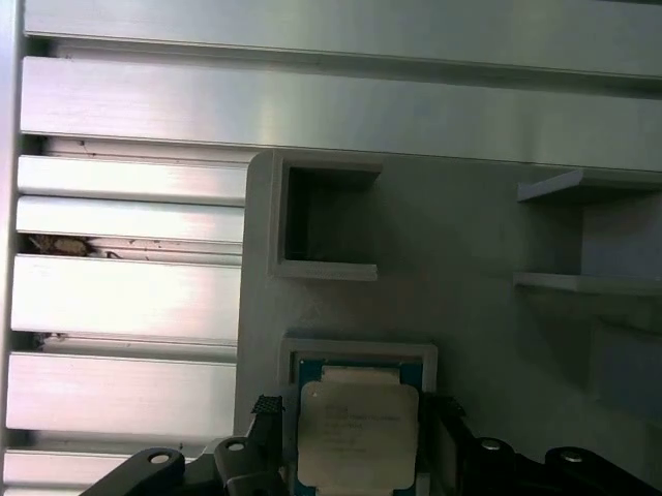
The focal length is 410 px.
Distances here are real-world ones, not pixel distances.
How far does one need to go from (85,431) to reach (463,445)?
150mm

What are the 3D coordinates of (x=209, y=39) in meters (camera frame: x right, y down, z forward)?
(-0.049, -0.087, 0.165)

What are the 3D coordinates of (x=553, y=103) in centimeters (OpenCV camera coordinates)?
(9.3, -6.2, 16.9)

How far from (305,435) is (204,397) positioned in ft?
0.155

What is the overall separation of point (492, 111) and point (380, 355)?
0.360ft

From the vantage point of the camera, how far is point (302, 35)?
16.6 centimetres

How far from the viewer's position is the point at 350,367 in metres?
0.148

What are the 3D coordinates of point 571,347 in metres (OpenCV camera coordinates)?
(0.097, 0.038, 0.163)

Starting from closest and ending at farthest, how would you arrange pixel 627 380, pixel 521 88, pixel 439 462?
pixel 439 462, pixel 627 380, pixel 521 88

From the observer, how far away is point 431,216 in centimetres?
16.2

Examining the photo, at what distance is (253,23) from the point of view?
165 millimetres

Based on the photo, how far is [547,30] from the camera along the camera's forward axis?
0.553 feet

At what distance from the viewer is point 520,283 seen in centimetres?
16.0

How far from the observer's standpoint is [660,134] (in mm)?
170

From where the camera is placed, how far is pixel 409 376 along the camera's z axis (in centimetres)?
15.0

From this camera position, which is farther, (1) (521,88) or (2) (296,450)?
(1) (521,88)

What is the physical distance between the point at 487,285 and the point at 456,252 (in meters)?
0.018

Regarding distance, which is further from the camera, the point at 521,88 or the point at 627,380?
the point at 521,88

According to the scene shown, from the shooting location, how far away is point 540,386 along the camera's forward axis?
0.163m

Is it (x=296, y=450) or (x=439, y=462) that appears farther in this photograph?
(x=296, y=450)

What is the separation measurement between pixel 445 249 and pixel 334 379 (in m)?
0.066

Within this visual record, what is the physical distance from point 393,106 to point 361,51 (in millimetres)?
26

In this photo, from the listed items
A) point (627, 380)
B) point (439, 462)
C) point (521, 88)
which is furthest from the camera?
point (521, 88)
